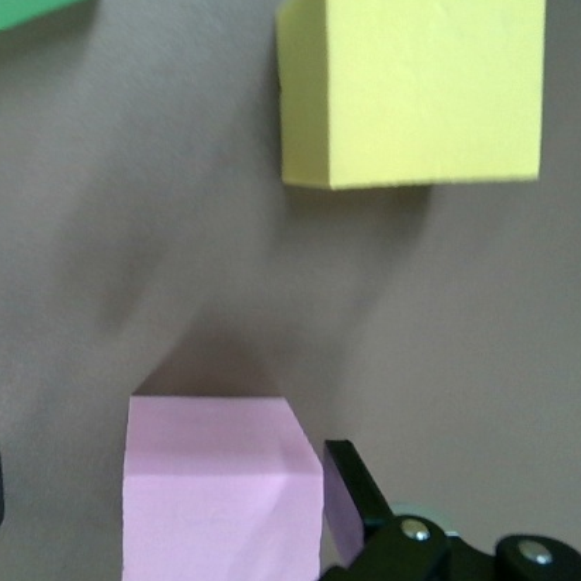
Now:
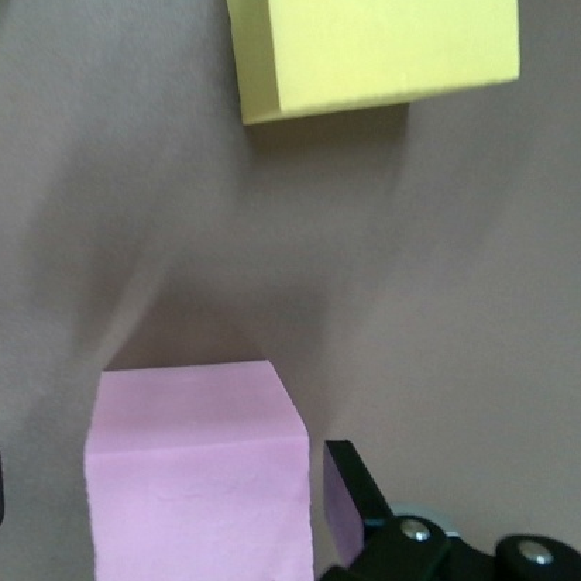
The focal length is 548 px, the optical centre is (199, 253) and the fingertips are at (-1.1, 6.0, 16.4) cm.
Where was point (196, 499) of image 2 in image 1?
[218, 524]
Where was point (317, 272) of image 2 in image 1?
[336, 321]
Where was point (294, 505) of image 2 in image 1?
[306, 536]
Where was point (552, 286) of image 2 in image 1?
[550, 355]
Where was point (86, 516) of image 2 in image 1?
[112, 530]
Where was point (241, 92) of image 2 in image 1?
[285, 154]
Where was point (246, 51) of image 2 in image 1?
[296, 123]
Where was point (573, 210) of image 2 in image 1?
[574, 288]
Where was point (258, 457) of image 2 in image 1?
[277, 490]
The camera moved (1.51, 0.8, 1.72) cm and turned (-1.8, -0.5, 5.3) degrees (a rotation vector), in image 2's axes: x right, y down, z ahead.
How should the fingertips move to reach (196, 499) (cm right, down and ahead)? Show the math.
Same point in image 1: (218, 524)
Lens distortion: small
Corrected for the turn = (218, 524) rotated by (1.8, 0.5, -5.3) degrees = (246, 500)
Disparity in x = 246 - 196 = 50 px
Pixels from centre = 246 - 199 = 47 px
Depth = (focal length * move right - pixels from centre * move ahead) / disparity = (548 * 1.51 - 47 * 1.72) / 50 = (827.48 - 80.84) / 50 = 746.64 / 50 = 14.9 cm
Right of the camera = (x - centre x) * depth / focal length = (196 - 199) * 14.9 / 548 = -0.1 cm
Down from the camera = (y - centre y) * depth / focal length = (499 - 253) * 14.9 / 548 = 6.7 cm
From the fingertips = (right, down, depth) - fingertips = (-0.1, 6.7, 14.9) - (-1.1, 6.0, 16.4) = (1.0, 0.7, -1.5) cm
Is that point where the fingertips would close? yes
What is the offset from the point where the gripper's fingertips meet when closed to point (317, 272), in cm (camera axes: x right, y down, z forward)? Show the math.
Same point in image 1: (336, 321)
Lens distortion: small
Corrected for the turn = (336, 321) rotated by (1.8, 0.5, -5.3) degrees = (346, 291)
Disparity in x = 346 - 317 = 29 px
Pixels from centre = 346 - 199 = 147 px
Depth = (focal length * move right - pixels from centre * move ahead) / disparity = (548 * 1.51 - 147 * 1.72) / 29 = (827.48 - 252.84) / 29 = 574.64 / 29 = 19.8 cm
Right of the camera = (x - centre x) * depth / focal length = (317 - 199) * 19.8 / 548 = 4.3 cm
Down from the camera = (y - centre y) * depth / focal length = (272 - 253) * 19.8 / 548 = 0.7 cm
From the fingertips = (right, down, depth) - fingertips = (4.3, 0.7, 19.8) - (-1.1, 6.0, 16.4) = (5.4, -5.3, 3.4) cm
Is that point where the fingertips would close? no
